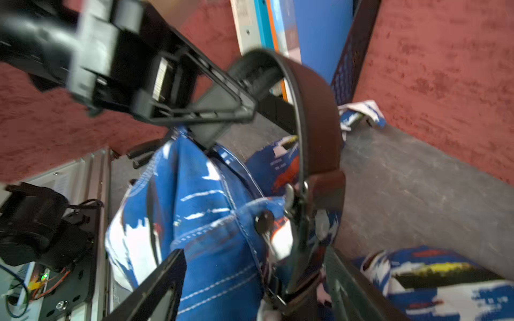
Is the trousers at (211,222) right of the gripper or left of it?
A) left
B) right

A)

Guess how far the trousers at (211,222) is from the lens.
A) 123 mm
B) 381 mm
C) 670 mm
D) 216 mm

A)

